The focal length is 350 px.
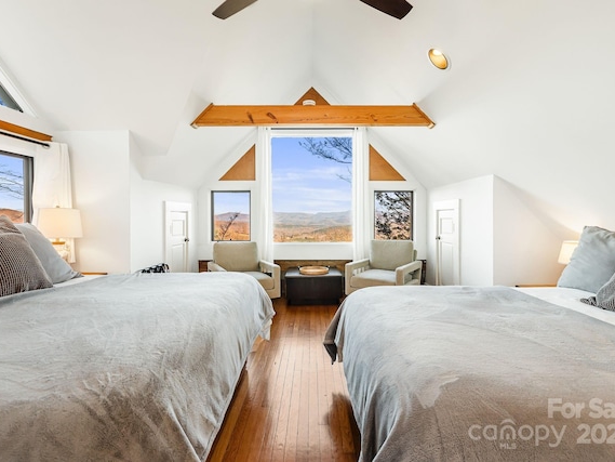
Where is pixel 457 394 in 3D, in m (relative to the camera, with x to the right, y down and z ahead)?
(0.40, 0.43, 0.91)

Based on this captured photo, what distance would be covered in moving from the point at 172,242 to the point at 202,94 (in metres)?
1.91

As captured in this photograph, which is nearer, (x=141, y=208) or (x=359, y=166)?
(x=141, y=208)

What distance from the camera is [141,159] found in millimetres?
3682

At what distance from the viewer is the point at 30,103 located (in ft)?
10.6

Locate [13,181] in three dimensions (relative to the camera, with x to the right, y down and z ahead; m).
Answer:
(-2.63, -0.45, 3.16)

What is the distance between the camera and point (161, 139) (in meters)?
3.55

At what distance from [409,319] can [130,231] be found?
2920 millimetres

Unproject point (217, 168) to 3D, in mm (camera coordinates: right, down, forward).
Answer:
(-1375, -962, 5361)

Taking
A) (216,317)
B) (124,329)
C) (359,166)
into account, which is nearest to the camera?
(124,329)

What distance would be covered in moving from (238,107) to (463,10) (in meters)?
2.31

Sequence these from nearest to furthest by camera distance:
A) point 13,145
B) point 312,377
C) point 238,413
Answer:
point 238,413
point 312,377
point 13,145

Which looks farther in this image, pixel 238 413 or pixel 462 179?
pixel 462 179

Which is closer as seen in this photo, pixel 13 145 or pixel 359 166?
pixel 13 145

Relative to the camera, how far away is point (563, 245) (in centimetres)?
308

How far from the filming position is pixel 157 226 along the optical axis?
13.4 ft

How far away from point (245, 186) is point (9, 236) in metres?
3.62

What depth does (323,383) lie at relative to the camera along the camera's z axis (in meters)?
2.36

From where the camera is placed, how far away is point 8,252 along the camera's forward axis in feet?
5.96

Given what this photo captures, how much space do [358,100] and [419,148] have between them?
40.5 inches

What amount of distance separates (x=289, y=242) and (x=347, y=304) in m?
3.36

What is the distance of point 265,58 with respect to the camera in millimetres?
3788

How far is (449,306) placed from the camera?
1725 mm
